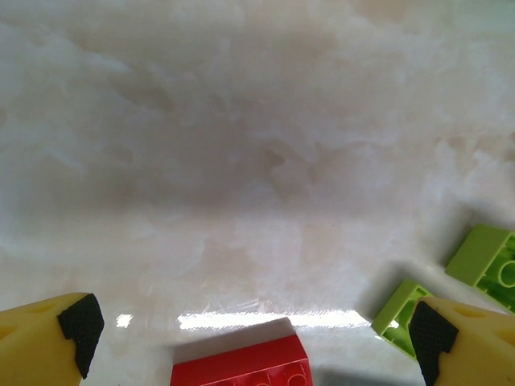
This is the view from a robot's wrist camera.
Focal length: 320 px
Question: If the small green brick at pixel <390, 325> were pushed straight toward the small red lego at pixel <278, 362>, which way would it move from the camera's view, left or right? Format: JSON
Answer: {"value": "left"}

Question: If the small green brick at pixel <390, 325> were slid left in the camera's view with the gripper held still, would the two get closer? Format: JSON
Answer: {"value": "yes"}

